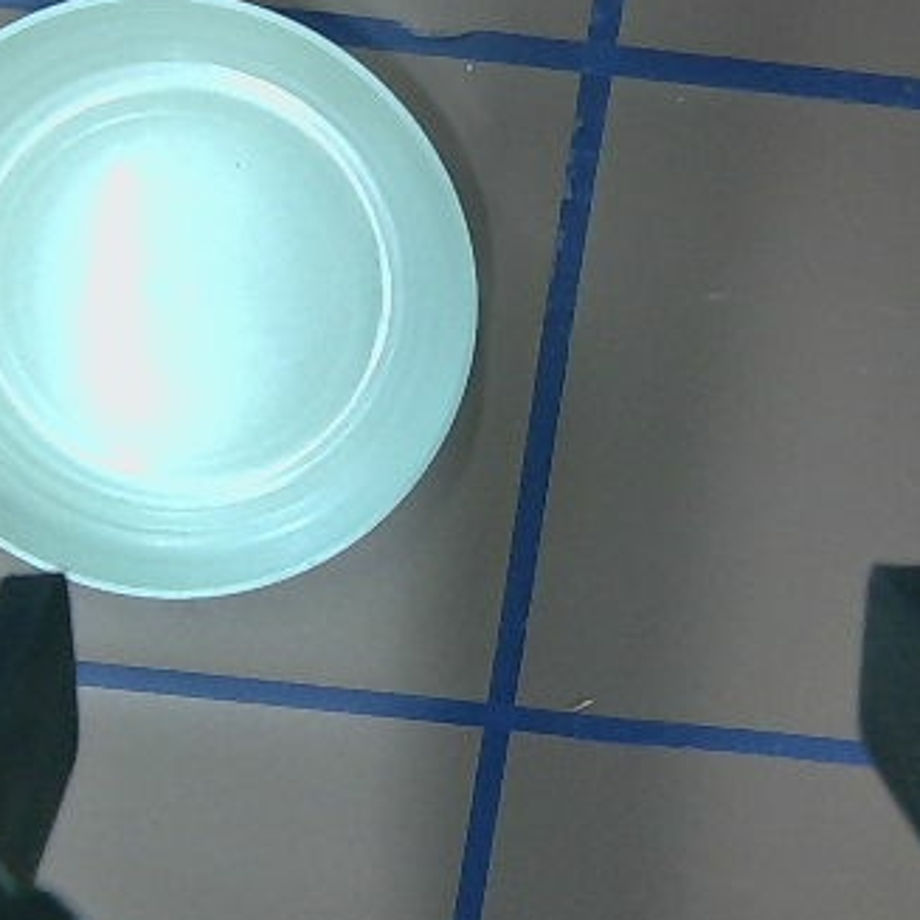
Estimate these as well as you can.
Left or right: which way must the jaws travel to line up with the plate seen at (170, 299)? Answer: Left
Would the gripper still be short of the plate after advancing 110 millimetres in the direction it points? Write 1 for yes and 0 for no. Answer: 1
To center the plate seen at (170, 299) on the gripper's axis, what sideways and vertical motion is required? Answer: Left 84 millimetres, then down 25 millimetres
